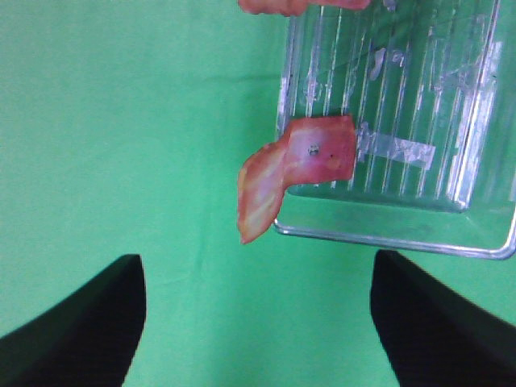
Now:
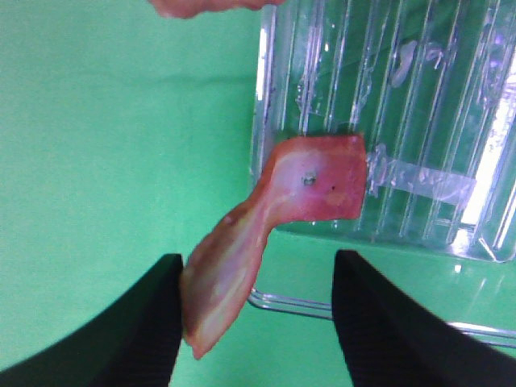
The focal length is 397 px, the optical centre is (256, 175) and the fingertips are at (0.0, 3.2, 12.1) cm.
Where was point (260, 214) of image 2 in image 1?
[283, 163]
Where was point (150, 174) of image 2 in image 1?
[193, 152]
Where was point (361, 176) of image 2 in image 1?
[351, 147]
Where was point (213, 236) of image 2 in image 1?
[255, 157]
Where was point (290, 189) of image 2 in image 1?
[300, 157]
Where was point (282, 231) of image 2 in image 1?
[294, 195]
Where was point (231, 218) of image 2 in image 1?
[268, 147]
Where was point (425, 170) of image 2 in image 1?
[396, 140]
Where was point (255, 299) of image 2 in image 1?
[278, 228]
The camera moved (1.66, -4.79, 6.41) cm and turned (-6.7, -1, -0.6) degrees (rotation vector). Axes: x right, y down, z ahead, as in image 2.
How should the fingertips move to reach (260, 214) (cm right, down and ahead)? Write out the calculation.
In image 1: (283, 163)
Lens distortion: small
Without the rotation = (283, 163) rotated by (6.7, 1, 0.6) degrees = (291, 116)
Shift in y = 116 - 214 = -98 px
Pixels from centre = 116 - 175 = -59 px
Depth = (focal length * move down - pixels from centre * move ahead) / shift = (397 * (-4.79) - (-59) * 6.41) / (-98) = (-1901.63 - (-378.19)) / (-98) = -1523.44 / (-98) = 15.5 cm
Right of the camera = (x - centre x) * depth / focal length = (260 - 256) * 15.5 / 397 = 0.2 cm
Down from the camera = (y - centre y) * depth / focal length = (214 - 175) * 15.5 / 397 = 1.5 cm
Offset = (right, down, depth) - fingertips = (0.2, 1.5, 15.5) - (0.0, 3.2, 12.1) = (0.2, -1.7, 3.4) cm
Between the fingers? no
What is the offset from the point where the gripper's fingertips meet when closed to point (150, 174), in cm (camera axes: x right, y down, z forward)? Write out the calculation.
In image 1: (193, 152)
Lens distortion: small
Without the rotation = (193, 152) rotated by (6.7, 1, 0.6) degrees = (200, 104)
Shift in y = 104 - 174 = -70 px
Pixels from centre = 104 - 175 = -71 px
Depth = (focal length * move down - pixels from centre * move ahead) / shift = (397 * (-4.79) - (-71) * 6.41) / (-70) = (-1901.63 - (-455.11)) / (-70) = -1446.52 / (-70) = 20.7 cm
Right of the camera = (x - centre x) * depth / focal length = (150 - 256) * 20.7 / 397 = -5.5 cm
Down from the camera = (y - centre y) * depth / focal length = (174 - 175) * 20.7 / 397 = -0.1 cm
Offset = (right, down, depth) - fingertips = (-5.5, -0.1, 20.7) - (0.0, 3.2, 12.1) = (-5.5, -3.3, 8.6) cm
Between the fingers? no
